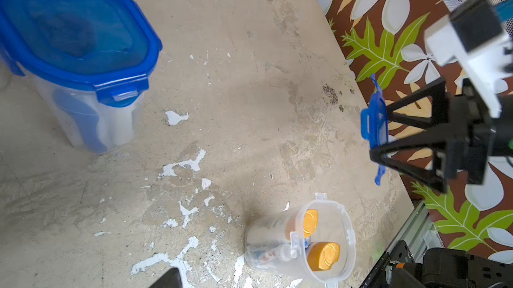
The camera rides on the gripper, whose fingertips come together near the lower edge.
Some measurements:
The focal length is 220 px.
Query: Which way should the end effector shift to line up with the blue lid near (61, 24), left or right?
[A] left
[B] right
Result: [A]
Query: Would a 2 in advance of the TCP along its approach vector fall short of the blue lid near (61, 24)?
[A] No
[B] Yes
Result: [B]
